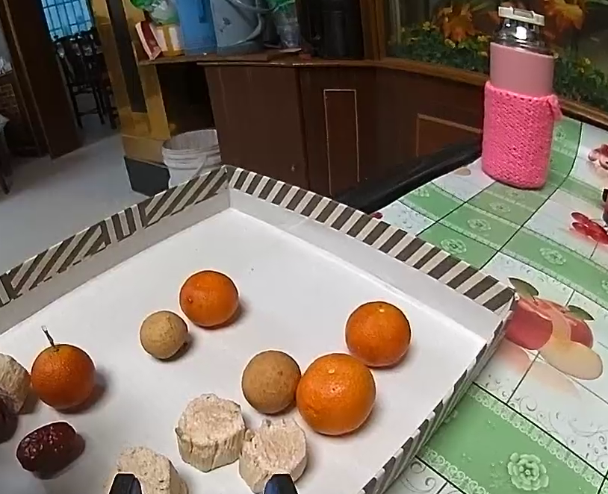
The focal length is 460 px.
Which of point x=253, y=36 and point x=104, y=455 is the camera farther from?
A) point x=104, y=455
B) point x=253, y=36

B

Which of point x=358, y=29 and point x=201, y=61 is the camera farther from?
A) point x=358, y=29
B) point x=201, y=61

B

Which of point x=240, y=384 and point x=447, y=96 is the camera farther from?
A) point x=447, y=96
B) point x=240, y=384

A

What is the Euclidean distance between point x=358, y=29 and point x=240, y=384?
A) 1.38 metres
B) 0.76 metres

A

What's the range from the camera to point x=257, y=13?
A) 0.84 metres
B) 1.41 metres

B

